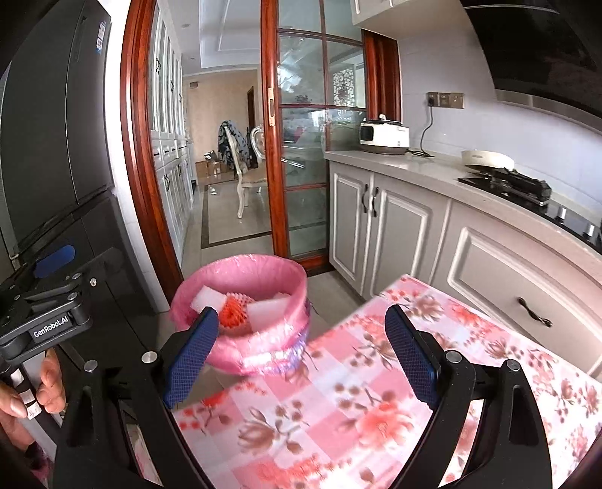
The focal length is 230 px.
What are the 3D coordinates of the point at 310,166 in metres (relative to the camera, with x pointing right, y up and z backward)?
(0.048, 0.503, -1.366)

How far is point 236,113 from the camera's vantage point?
4682 mm

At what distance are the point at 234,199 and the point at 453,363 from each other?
349.4 centimetres

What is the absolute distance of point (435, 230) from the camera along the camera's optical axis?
64.9cm

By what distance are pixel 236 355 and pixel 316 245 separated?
4.454 feet

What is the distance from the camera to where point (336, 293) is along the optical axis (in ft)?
4.531

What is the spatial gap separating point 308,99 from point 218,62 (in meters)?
3.700

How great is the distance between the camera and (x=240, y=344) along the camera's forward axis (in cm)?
28.4

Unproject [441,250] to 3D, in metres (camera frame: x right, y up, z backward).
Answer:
(0.435, -0.006, -0.642)

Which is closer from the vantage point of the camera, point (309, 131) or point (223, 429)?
point (223, 429)

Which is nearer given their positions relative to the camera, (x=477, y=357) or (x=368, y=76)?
(x=477, y=357)

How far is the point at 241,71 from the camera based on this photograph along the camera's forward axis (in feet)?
13.018

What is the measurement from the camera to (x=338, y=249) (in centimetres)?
134.4

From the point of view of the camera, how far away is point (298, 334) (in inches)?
13.43

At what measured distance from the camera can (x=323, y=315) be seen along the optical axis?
122.9 cm

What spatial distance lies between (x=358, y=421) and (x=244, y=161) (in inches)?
106.31

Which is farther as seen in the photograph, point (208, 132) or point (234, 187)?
point (208, 132)

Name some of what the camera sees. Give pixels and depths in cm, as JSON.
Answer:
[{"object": "floral tablecloth", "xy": [339, 406], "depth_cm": 26.0}, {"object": "pink-lined bin", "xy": [241, 314], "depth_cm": 37.7}]
